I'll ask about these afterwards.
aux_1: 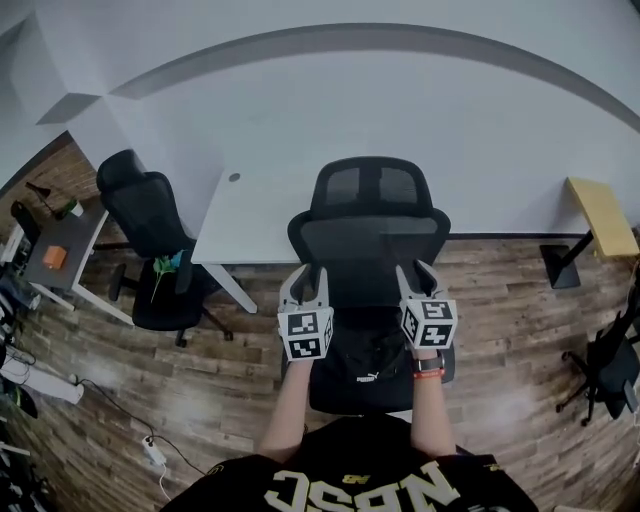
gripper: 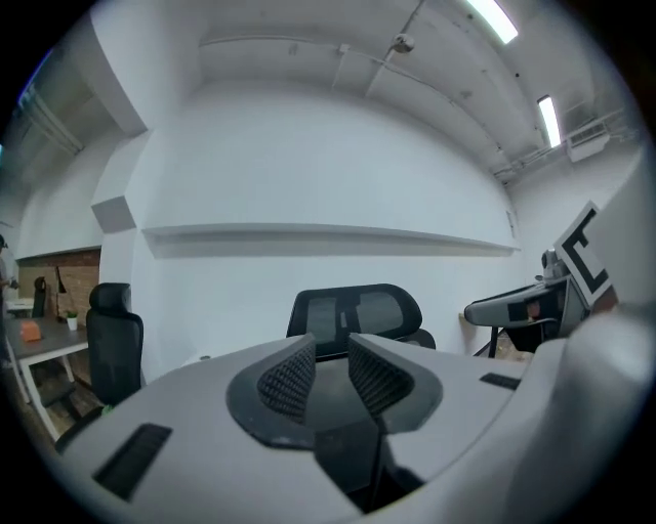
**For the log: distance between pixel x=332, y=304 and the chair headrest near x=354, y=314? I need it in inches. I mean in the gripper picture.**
About 2.4 inches.

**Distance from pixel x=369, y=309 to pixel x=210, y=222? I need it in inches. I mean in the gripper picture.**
Looks like 32.1 inches.

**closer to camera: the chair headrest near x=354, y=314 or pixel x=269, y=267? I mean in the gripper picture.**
The chair headrest near x=354, y=314, it seems.

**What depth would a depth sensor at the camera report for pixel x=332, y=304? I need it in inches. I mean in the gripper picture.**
Roughly 15.5 inches from the viewpoint.

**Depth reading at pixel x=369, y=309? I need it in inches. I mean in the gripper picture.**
Roughly 15.6 inches from the viewpoint.

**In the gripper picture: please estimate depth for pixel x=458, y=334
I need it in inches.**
Depth: 46.4 inches.

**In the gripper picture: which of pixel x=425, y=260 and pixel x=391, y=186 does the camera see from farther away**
That would be pixel x=425, y=260.

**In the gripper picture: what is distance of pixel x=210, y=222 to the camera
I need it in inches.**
I'd estimate 26.0 inches.

